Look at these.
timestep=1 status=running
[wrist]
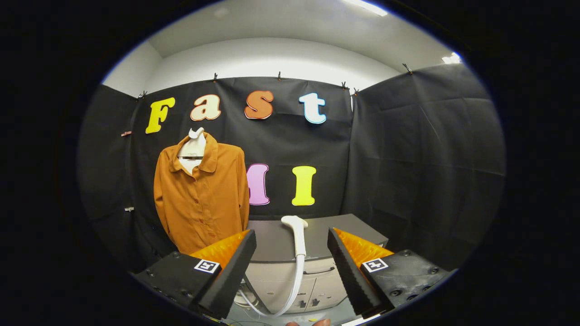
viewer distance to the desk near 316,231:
21.8 in.
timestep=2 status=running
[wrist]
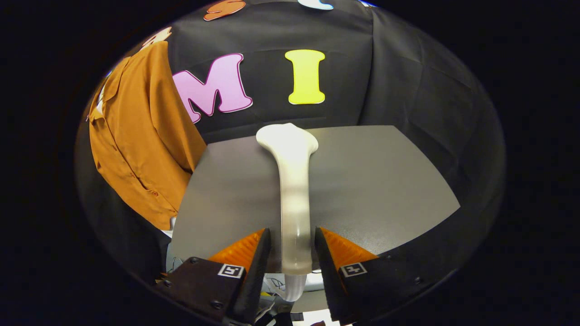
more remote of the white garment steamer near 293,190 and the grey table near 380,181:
The grey table.
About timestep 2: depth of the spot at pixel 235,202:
8.2 in.
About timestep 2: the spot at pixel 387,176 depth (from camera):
8.5 in.
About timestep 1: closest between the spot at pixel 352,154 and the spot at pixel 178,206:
The spot at pixel 178,206.
